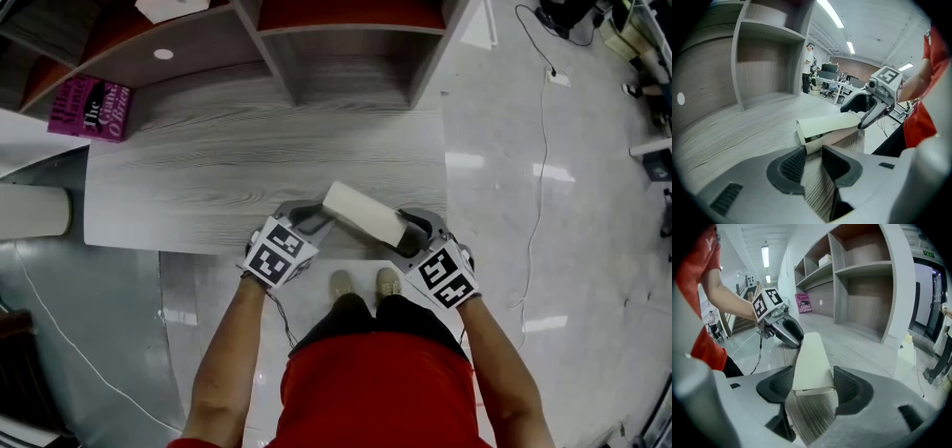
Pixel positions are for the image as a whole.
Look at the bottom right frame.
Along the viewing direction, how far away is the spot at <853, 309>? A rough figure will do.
36 centimetres.
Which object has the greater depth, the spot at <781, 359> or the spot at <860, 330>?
The spot at <860, 330>.
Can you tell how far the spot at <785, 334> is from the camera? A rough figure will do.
18 centimetres.
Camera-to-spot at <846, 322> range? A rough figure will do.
39 centimetres.
